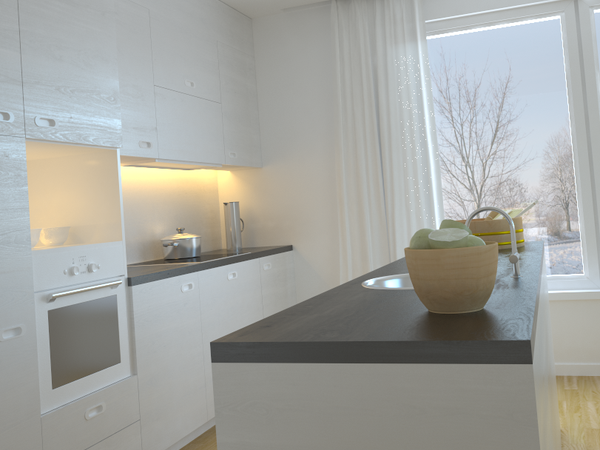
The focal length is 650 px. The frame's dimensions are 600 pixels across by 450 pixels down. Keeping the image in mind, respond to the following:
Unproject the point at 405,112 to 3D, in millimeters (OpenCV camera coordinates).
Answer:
(730, -783, 4487)

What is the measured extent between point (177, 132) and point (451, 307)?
2803 millimetres

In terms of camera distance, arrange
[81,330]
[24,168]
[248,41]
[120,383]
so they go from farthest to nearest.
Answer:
[248,41] > [120,383] > [81,330] > [24,168]

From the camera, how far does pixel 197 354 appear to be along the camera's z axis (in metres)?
3.58

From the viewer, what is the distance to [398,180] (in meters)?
4.52

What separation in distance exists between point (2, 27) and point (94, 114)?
558 millimetres

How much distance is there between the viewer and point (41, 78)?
2587mm

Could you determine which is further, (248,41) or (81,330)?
(248,41)

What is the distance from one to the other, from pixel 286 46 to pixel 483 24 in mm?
1447

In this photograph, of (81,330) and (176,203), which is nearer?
(81,330)

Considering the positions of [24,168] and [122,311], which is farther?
[122,311]

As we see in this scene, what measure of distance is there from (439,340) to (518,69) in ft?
12.1

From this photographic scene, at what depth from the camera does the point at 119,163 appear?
306 centimetres

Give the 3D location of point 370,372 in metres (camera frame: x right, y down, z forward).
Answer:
(0.13, 0.26, 1.19)

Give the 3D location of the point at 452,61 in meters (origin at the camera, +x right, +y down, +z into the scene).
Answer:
(1.08, -1.16, 4.53)

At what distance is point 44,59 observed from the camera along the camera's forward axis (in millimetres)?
2606

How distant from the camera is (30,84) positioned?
253cm

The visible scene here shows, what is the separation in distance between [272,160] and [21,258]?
270 centimetres

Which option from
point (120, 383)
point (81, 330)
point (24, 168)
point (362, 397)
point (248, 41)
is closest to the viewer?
point (362, 397)

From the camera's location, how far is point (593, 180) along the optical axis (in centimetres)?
426

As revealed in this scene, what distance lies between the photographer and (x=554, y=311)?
4288mm

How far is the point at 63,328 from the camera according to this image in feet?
8.78

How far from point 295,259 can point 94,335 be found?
2258 mm
